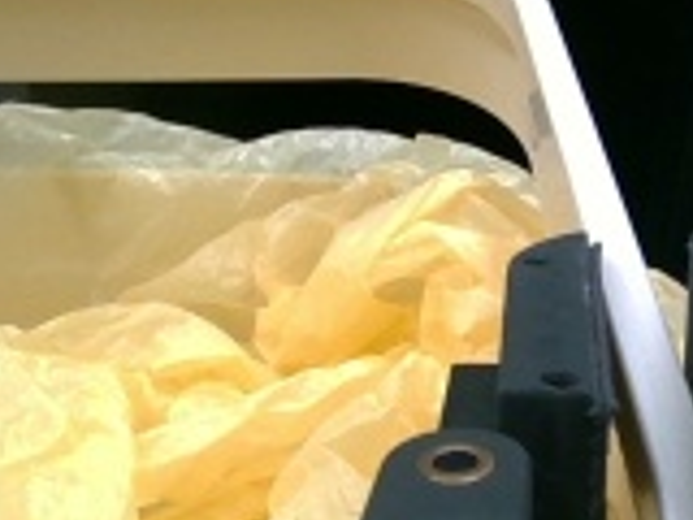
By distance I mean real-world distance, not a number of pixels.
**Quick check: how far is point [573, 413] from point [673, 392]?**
Just about 2.2 centimeters.

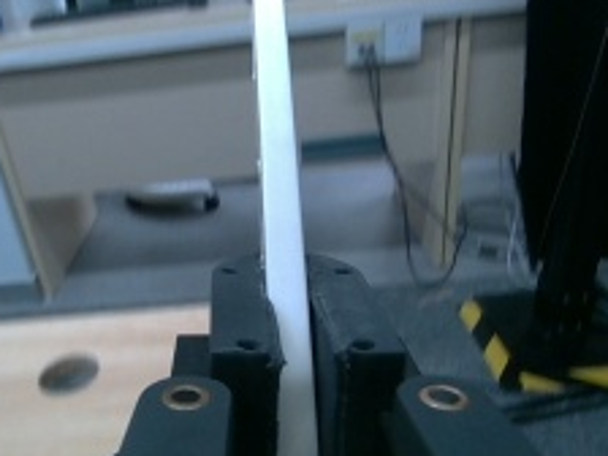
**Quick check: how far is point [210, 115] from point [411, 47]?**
Just about 48.9 centimeters.

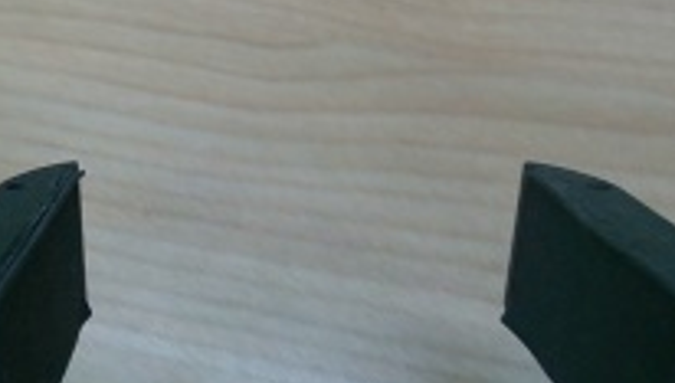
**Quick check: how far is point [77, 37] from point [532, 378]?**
Just about 12.6 centimeters.

